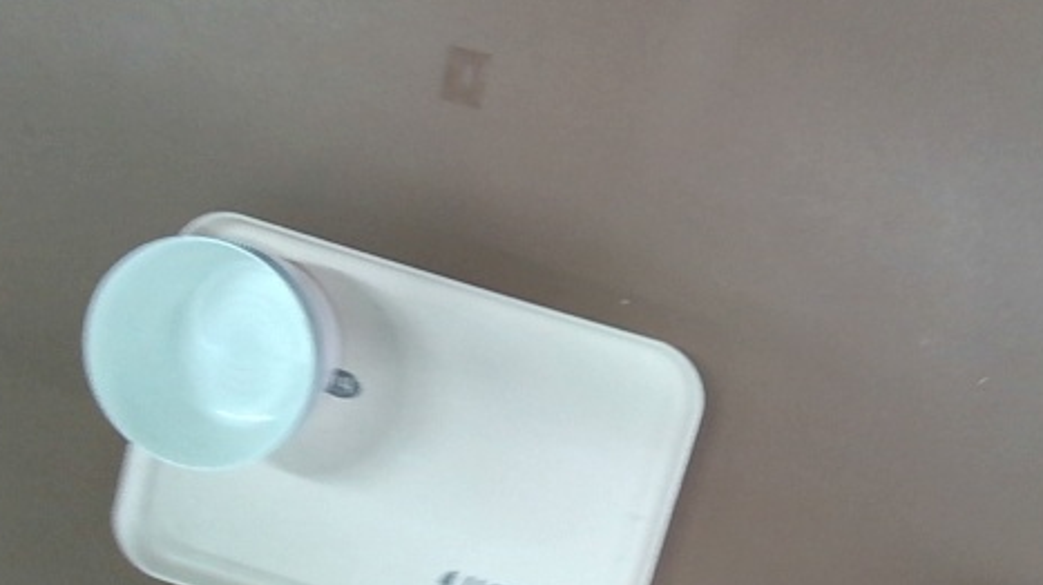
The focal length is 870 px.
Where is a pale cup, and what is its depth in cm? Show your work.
Pixel: (199, 349)
Opposite edges: (202, 237), (202, 467)
Apparent size = 467 - 237 = 230 px
Physical size ≈ 12.0 cm
Depth = focal length × physical size / apparent size = 870 × 12.0 / 230 = 45.4 cm
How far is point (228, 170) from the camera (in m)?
0.481
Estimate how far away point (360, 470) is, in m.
0.497
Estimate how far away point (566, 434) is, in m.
0.487
